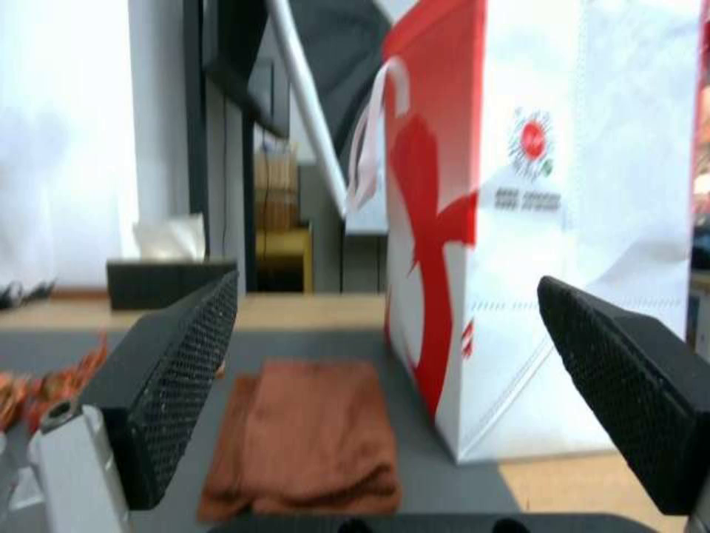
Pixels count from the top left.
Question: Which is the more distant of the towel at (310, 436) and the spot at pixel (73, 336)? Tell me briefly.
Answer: The spot at pixel (73, 336) is further away.

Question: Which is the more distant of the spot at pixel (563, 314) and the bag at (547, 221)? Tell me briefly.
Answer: The bag at (547, 221) is further away.

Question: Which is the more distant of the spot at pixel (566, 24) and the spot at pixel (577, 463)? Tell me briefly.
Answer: The spot at pixel (577, 463) is further away.

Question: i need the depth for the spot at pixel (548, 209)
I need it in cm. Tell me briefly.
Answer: 30.2cm, roughly.

